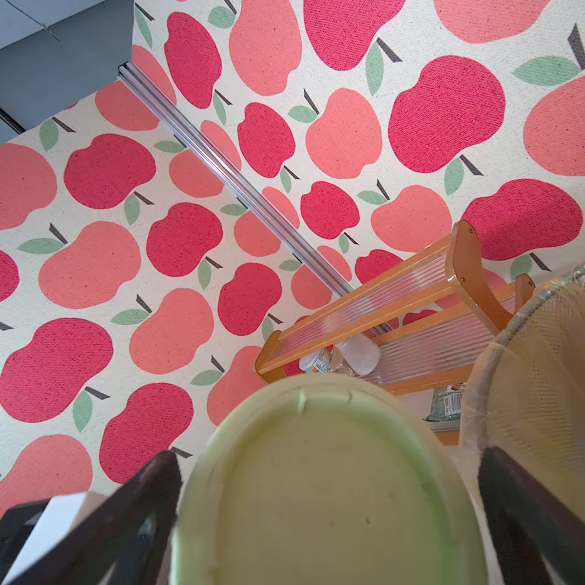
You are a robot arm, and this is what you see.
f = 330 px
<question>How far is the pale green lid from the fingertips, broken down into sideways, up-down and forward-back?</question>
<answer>0.0 centimeters to the left, 0.2 centimeters down, 0.6 centimeters back</answer>
